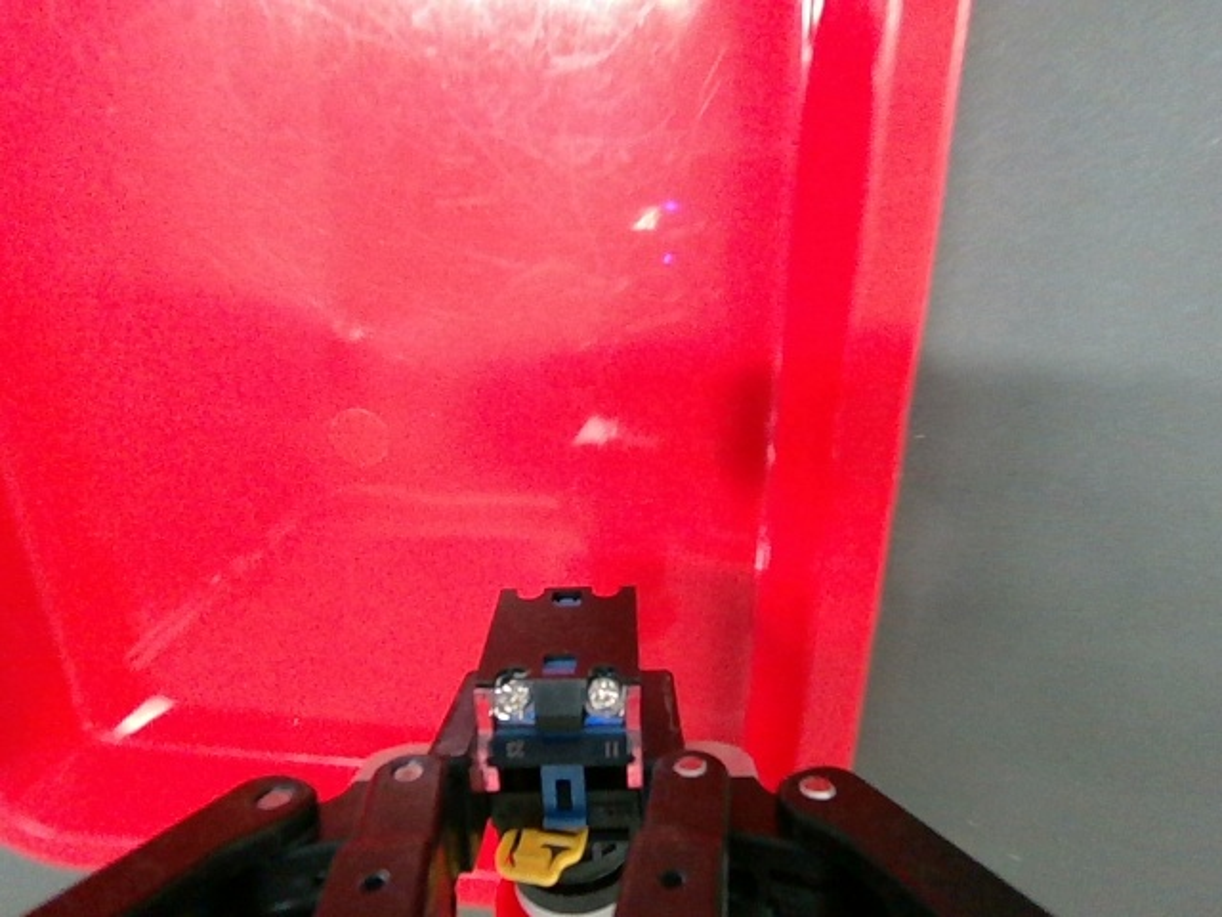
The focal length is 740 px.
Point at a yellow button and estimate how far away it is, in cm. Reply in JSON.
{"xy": [531, 854], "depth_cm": 12.9}
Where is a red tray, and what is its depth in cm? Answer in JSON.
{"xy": [413, 306], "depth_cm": 18.5}
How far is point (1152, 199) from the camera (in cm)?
16.2
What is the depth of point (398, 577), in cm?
21.4
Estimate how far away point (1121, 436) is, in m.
0.181
